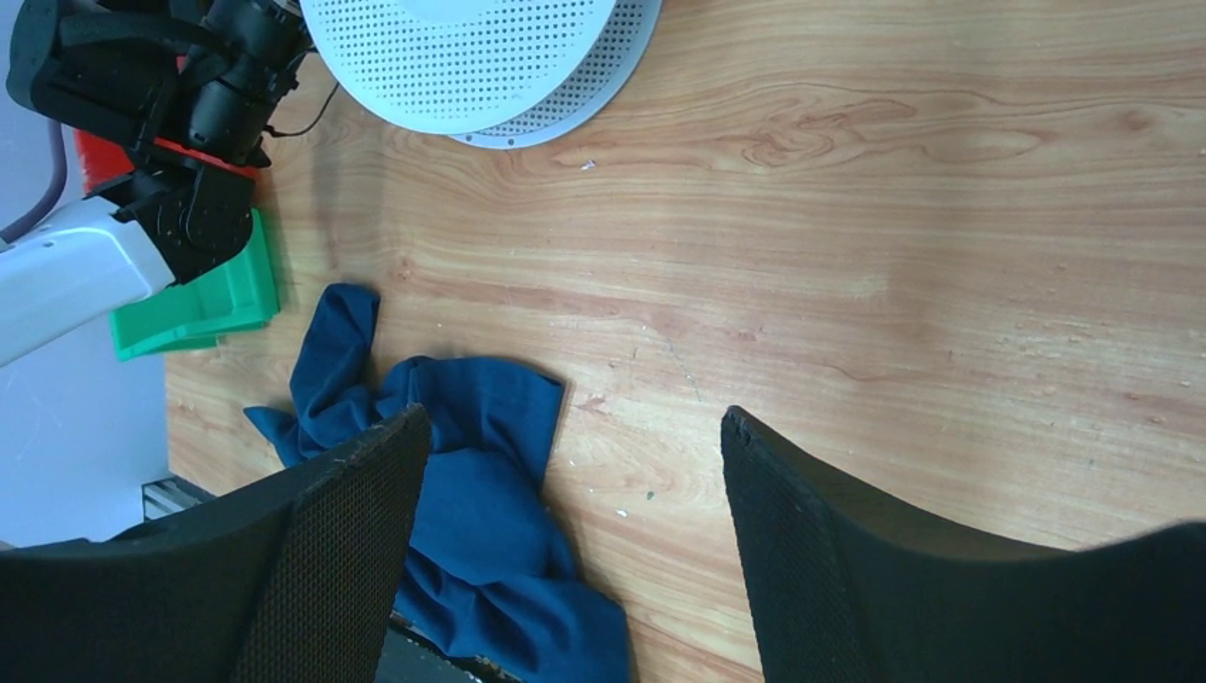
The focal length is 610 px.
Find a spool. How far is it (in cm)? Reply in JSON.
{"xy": [470, 43], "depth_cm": 31.1}
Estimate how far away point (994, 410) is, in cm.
27.5
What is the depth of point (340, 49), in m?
0.334
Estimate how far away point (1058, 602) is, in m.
0.044
